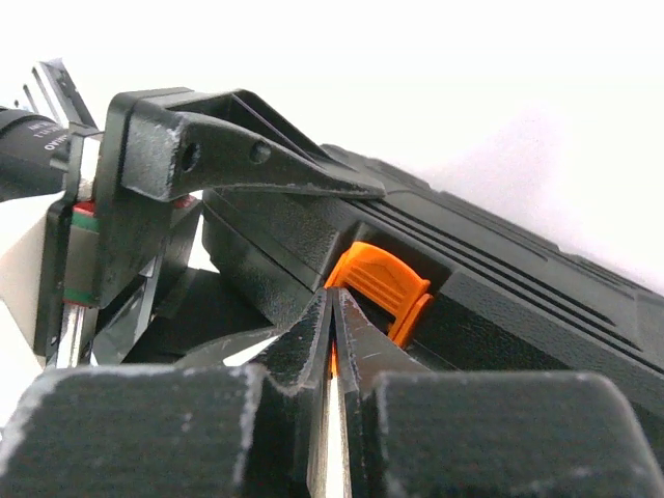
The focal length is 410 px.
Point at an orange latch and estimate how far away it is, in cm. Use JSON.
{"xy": [386, 278], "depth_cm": 15.7}
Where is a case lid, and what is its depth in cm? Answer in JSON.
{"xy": [519, 301], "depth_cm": 14.5}
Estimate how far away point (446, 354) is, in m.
0.148
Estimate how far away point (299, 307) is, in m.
0.183
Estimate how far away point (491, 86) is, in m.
0.256
